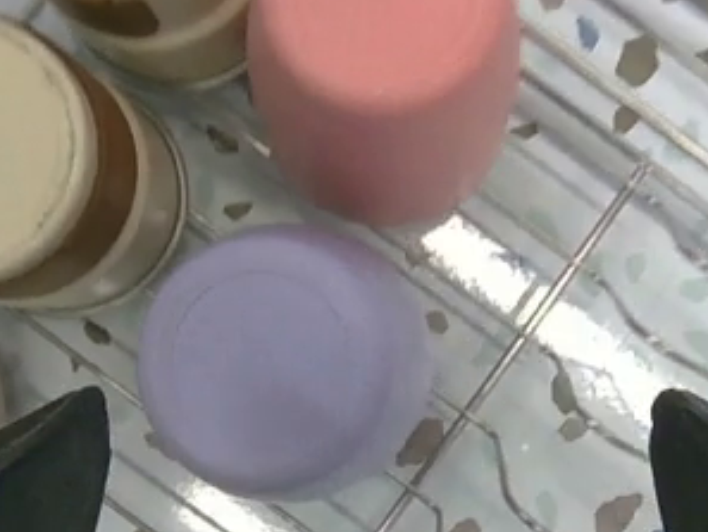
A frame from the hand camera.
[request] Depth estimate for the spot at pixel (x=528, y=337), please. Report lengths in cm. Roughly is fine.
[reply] 32 centimetres, roughly.
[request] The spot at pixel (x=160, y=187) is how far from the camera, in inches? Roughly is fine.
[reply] Looks like 11 inches.
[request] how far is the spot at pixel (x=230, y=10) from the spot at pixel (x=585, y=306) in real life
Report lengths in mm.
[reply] Close to 157 millimetres.
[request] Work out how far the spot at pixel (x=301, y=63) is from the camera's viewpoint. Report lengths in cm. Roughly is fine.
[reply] It's 20 centimetres away.
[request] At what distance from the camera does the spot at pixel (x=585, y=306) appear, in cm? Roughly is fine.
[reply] It's roughly 33 centimetres from the lens.
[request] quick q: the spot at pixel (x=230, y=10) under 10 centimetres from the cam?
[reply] nope
